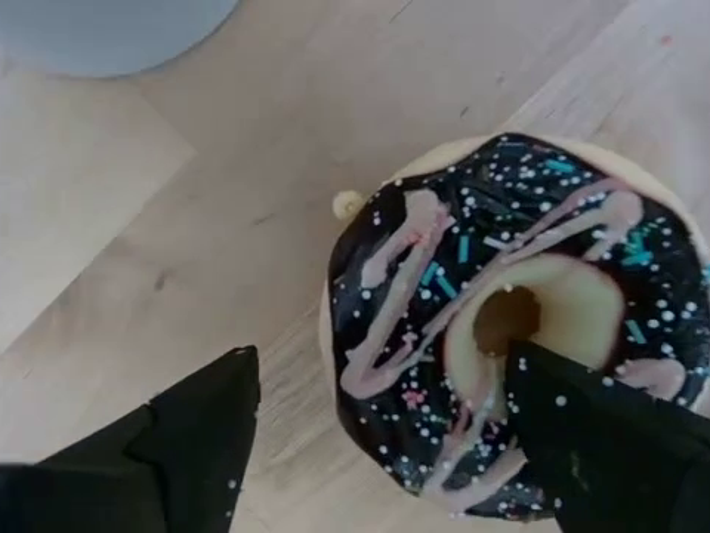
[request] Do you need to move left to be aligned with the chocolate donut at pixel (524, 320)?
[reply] no
